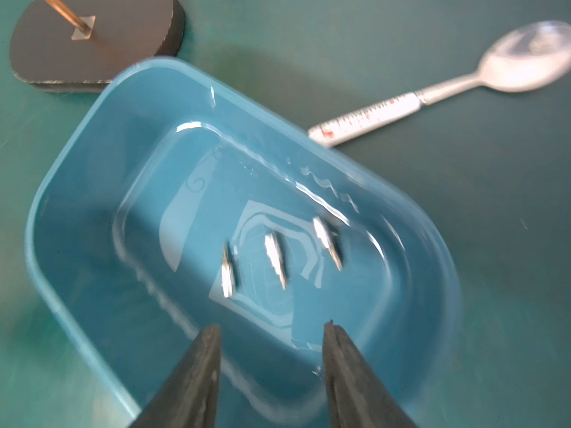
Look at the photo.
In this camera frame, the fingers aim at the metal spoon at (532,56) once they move up.
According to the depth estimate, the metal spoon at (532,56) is one hundred seventy-three millimetres from the camera.
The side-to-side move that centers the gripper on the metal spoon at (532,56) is one hundred eighty-four millimetres right.
